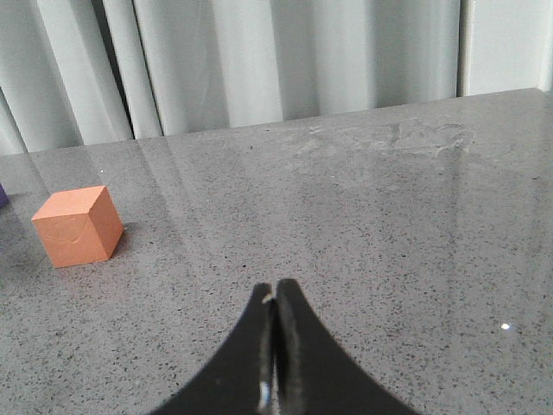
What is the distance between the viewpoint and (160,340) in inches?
13.54

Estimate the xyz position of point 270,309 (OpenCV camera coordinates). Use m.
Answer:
(-0.001, 0.025, 0.095)

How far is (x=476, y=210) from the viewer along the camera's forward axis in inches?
16.97

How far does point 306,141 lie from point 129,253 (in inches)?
12.74

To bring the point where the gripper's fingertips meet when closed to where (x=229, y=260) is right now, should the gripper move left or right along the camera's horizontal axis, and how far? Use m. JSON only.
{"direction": "left", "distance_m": 0.047}

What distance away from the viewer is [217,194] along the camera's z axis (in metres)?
0.551

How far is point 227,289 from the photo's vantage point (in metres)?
0.385

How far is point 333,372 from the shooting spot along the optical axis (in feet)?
0.235

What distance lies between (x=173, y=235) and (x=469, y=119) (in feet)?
1.511

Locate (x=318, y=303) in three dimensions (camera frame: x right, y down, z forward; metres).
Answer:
(0.037, 0.087, 0.352)

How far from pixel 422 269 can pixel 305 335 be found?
31.1 cm

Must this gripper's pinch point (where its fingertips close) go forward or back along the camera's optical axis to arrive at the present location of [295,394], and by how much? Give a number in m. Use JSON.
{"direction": "back", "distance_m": 0.048}

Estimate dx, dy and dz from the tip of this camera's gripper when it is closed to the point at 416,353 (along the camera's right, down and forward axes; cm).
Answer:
(9.5, 7.5, 17.9)

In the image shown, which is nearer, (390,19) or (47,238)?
(47,238)

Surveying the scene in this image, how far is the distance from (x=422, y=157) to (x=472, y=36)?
25.7 cm

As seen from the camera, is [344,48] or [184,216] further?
[344,48]

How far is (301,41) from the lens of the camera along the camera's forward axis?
70.6 cm

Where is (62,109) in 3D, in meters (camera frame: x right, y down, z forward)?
(-0.403, -0.168, 0.819)

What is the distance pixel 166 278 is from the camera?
1.351 ft

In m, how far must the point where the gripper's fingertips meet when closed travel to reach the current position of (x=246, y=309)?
0.024

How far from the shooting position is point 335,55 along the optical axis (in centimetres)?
71.3

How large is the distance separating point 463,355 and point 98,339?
0.281 metres

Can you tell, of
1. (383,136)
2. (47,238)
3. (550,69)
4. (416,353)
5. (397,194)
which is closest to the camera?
(416,353)

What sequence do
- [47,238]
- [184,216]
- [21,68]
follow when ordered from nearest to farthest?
[47,238], [184,216], [21,68]

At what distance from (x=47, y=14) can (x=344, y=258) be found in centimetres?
64.1

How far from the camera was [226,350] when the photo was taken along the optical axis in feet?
0.260

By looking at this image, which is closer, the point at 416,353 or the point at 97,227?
the point at 416,353
